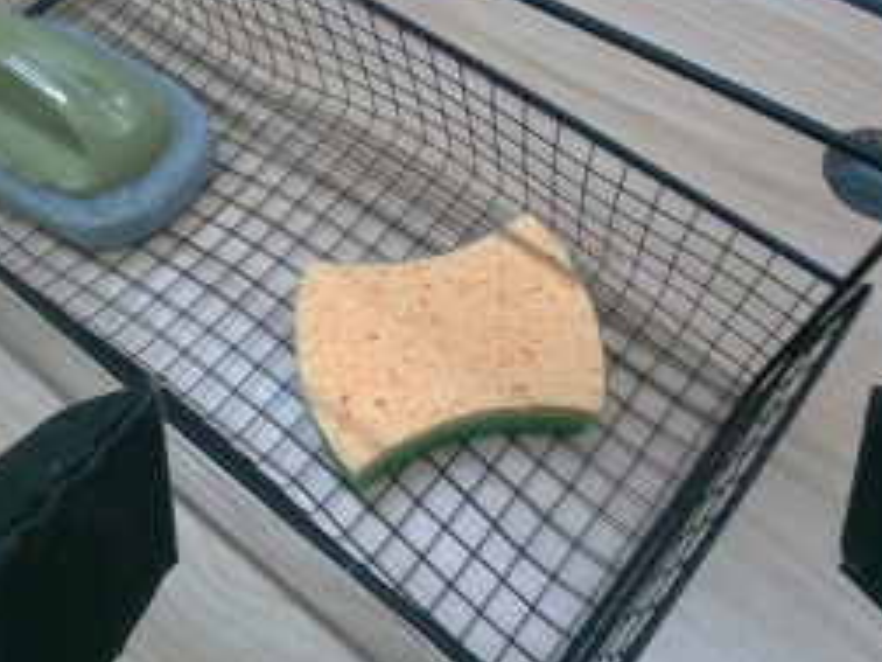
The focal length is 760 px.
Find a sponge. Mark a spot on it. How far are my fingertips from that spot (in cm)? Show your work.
Where the fingertips would meet: pixel (503, 411), depth ≈ 11.2 cm
Sponge: pixel (453, 345), depth ≈ 25.2 cm
Ahead = object depth − fingertip depth = 25.2 − 11.2 = 14.0 cm
Right of the fingertips ≈ -0.6 cm
Down from the fingertips ≈ -1.4 cm
Straight-line distance = √(ahead² + right² + down²) = √(14.0² + (-0.6)² + (-1.4)²) = 14.1 cm
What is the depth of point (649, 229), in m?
0.302
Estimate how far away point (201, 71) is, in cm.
34.7
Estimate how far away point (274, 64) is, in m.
0.346
